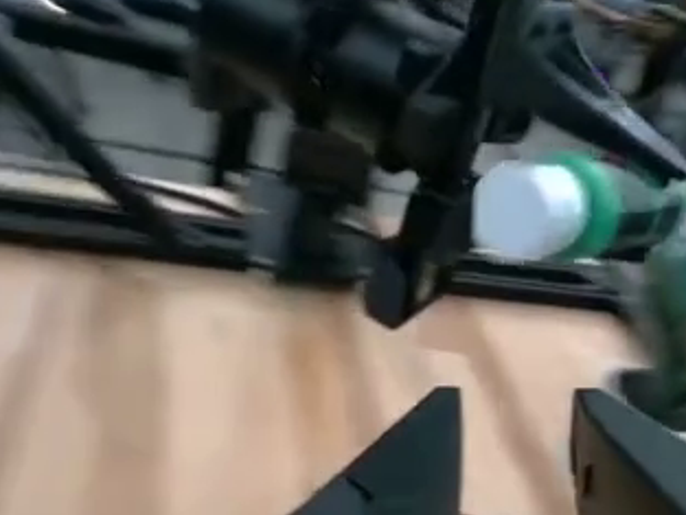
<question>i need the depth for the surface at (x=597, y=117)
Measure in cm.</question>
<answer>23.6 centimetres.</answer>
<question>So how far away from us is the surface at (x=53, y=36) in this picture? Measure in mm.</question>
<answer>That's 1131 millimetres.</answer>
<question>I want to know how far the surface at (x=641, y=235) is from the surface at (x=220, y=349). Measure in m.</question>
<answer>About 0.425 metres, straight-line.</answer>
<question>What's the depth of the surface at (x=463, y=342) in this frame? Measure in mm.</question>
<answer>I'd estimate 701 millimetres.</answer>
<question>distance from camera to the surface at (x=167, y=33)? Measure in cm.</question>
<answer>111.9 centimetres, roughly.</answer>
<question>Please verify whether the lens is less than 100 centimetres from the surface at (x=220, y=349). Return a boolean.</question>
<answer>True</answer>
